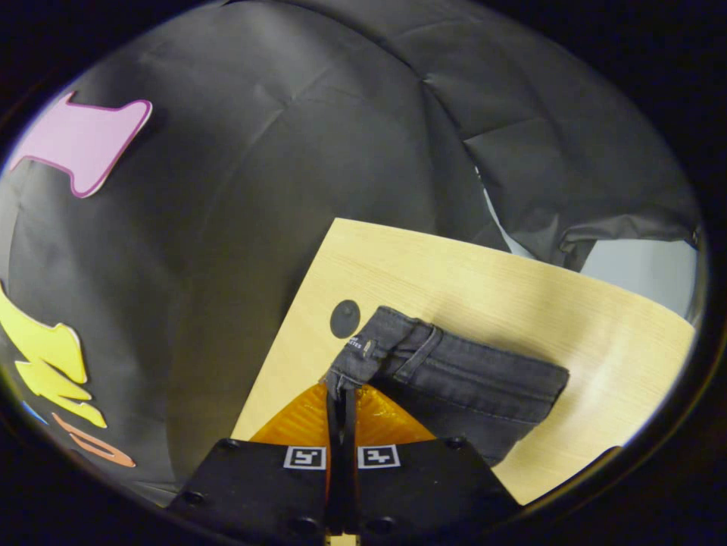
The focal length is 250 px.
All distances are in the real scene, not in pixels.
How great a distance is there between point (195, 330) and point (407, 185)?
1.430ft

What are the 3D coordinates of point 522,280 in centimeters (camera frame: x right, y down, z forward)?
(13.1, 0.5, 16.5)

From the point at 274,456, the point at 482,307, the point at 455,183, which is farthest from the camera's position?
the point at 455,183

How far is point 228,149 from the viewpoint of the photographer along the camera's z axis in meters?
0.230

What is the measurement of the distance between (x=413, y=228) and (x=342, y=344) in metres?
0.284

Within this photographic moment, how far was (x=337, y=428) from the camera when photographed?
0.081 meters

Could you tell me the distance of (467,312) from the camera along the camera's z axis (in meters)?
0.191

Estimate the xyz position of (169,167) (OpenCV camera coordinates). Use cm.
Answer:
(-22.0, -14.3, 18.5)

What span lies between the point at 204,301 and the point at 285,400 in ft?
0.696

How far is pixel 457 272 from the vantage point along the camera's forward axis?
0.213 metres

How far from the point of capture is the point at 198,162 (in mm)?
210

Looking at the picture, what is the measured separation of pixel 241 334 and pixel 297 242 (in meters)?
0.195

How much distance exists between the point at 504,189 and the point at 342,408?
68.8 centimetres

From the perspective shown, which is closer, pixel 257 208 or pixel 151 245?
pixel 151 245

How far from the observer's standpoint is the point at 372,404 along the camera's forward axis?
0.340 feet

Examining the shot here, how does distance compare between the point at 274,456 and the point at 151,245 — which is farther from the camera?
the point at 151,245

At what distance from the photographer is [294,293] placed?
400 millimetres

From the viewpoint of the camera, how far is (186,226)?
23.1cm

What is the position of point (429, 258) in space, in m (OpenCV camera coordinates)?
(0.068, -0.017, 0.243)

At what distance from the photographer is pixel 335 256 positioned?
0.362 meters

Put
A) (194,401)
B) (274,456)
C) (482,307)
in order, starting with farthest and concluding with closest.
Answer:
(194,401) > (482,307) > (274,456)

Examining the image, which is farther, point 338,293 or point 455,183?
point 455,183

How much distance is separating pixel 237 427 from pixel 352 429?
20.49 inches
